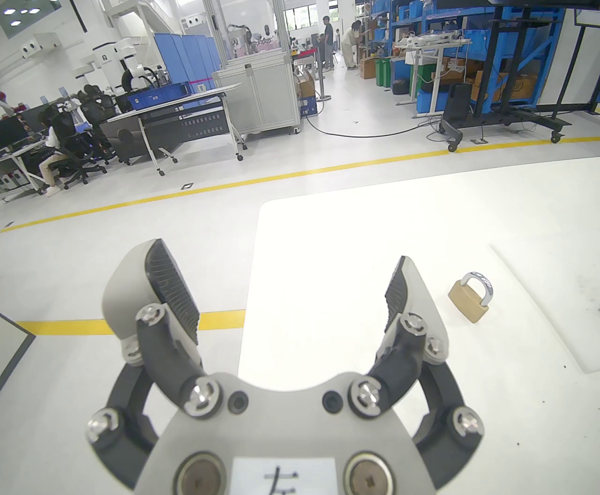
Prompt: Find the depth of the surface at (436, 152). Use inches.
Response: ~74.8 inches.

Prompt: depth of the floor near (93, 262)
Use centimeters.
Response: ~166.7 centimeters.

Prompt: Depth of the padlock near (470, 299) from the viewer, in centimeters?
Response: ~25.7 centimeters.

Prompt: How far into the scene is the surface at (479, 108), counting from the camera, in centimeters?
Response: ~190.4 centimeters.

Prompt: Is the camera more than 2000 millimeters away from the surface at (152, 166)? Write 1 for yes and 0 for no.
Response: 1

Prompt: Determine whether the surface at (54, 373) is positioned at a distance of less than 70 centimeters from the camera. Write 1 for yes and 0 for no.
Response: 0

